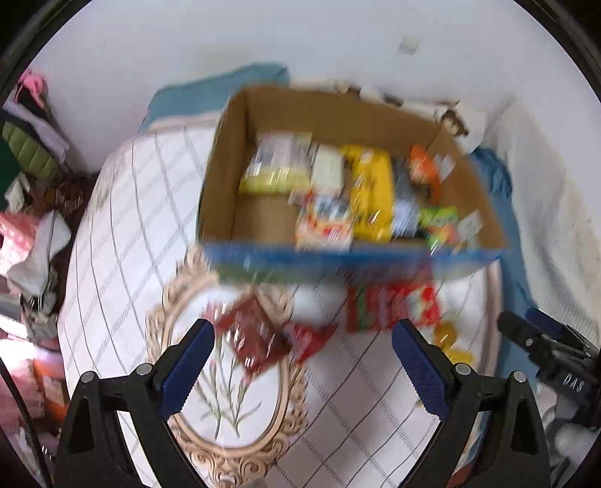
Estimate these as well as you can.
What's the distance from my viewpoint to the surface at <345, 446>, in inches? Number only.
8.6
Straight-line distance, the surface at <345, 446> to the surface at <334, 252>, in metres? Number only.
0.254
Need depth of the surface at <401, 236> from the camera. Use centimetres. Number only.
28.6
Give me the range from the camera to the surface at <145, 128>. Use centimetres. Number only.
77.2
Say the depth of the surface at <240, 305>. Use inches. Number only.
10.2
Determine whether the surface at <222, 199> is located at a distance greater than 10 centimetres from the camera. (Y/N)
Y
